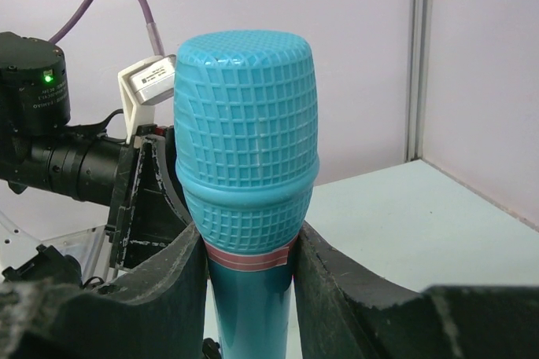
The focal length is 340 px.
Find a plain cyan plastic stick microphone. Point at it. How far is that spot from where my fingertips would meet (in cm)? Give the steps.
Where the fingertips would meet: pixel (250, 225), depth ≈ 14.9 cm
Plain cyan plastic stick microphone: pixel (245, 86), depth ≈ 7.9 cm
Ahead = object depth - fingertip depth = 7.9 - 14.9 = -7.0 cm
Right of the fingertips ≈ -0.1 cm
Down from the fingertips ≈ -4.1 cm
Distance = √(ahead² + right² + down²) = √((-7.0)² + (-0.1)² + (-4.1)²) = 8.1 cm
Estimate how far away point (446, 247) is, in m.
0.548
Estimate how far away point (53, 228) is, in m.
0.787
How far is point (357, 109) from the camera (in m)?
0.790
